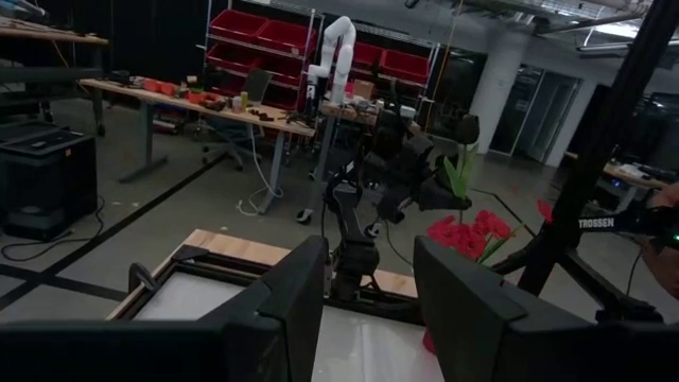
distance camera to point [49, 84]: 330.5 cm
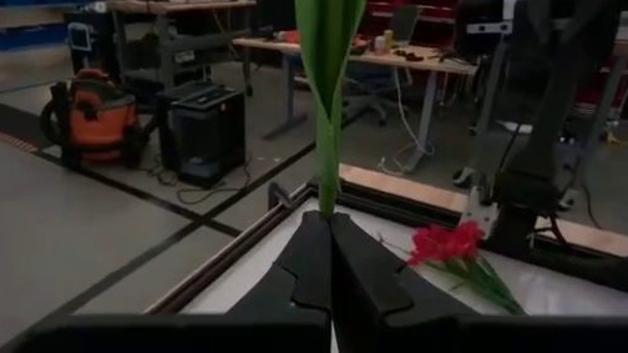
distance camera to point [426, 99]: 303.9 cm
